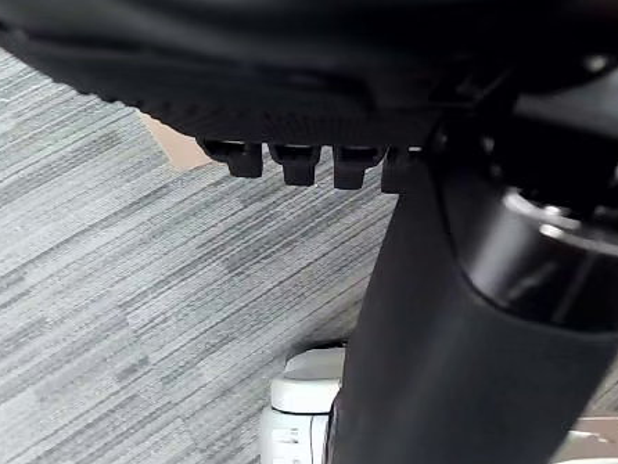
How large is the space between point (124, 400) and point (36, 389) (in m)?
0.12

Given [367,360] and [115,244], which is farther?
[115,244]

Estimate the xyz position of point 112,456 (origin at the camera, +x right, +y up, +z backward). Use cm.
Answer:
(-26.3, -30.2, -57.7)

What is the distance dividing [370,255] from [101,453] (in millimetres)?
461

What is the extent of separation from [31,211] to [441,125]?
2.525 feet

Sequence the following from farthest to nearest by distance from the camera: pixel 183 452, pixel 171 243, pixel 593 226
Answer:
1. pixel 171 243
2. pixel 183 452
3. pixel 593 226

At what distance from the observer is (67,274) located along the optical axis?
0.65m

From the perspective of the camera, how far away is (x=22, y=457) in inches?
22.83

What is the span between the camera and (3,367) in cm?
61.2

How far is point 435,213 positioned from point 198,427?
62.1 cm

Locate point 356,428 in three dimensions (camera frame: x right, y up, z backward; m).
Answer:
(0.008, -0.033, -0.070)

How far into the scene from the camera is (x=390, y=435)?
0.204 feet

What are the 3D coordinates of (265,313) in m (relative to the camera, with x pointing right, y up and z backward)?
(-0.065, -0.122, -0.622)

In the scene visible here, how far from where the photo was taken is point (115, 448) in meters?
0.58

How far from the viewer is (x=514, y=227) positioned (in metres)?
0.04

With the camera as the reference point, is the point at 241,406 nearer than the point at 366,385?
No

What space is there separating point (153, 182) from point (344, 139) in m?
0.67

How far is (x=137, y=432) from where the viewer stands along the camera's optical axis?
584 mm

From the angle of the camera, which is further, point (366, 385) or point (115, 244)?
point (115, 244)

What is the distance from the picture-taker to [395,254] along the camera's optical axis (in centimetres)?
5.9

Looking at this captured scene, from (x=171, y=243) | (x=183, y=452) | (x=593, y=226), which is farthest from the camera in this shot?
(x=171, y=243)

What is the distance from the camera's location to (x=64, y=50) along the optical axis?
0.06m

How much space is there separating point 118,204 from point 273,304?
0.29 meters
